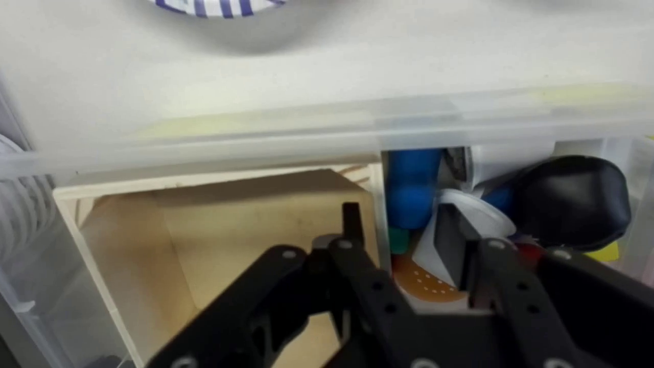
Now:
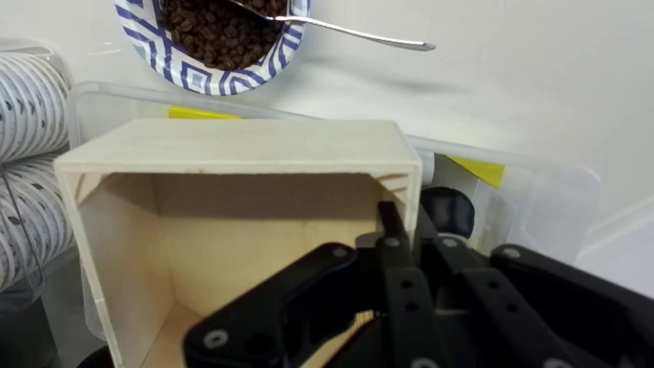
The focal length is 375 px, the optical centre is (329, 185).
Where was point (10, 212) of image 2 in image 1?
out of view
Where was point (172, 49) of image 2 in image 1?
out of view
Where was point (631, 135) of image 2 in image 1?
out of view
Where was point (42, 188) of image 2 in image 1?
out of view
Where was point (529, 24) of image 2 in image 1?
out of view
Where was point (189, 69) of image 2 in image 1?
out of view
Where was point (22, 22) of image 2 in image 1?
out of view
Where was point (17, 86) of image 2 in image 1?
out of view
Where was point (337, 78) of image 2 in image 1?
out of view
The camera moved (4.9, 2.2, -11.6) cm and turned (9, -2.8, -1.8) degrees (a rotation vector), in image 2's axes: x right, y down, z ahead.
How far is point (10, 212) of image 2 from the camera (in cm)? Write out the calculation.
In image 1: out of view, so can't triangulate
Estimated depth ~ 28.3 cm
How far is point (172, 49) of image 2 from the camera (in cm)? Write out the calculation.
In image 1: out of view, so can't triangulate
Estimated depth ~ 30.6 cm
